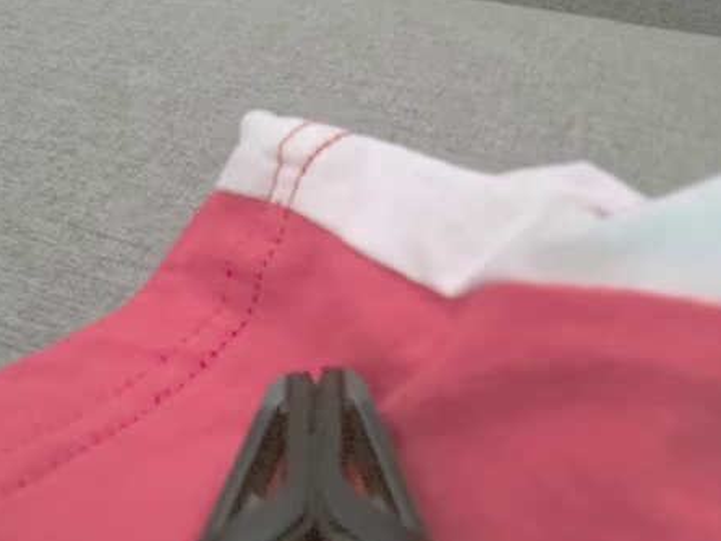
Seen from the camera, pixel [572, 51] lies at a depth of 8.4 in.
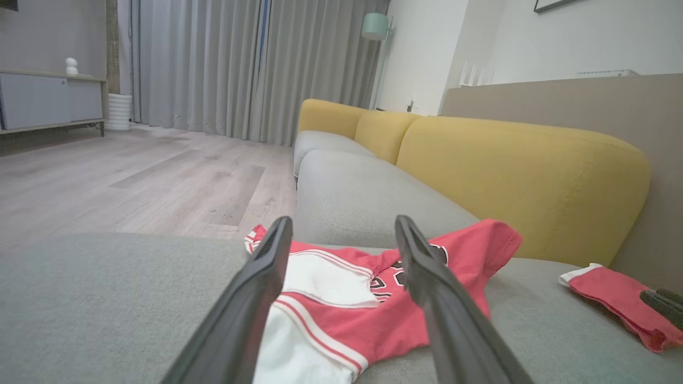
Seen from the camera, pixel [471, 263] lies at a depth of 13.3 in.
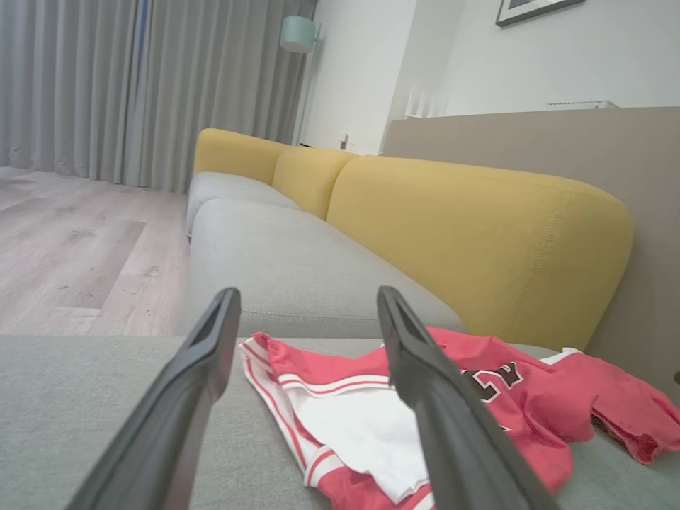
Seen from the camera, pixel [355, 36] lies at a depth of 95.5 in.
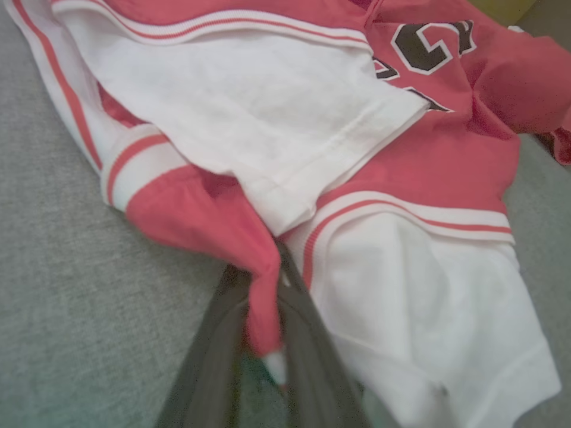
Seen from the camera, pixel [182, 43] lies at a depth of 5.4 in.
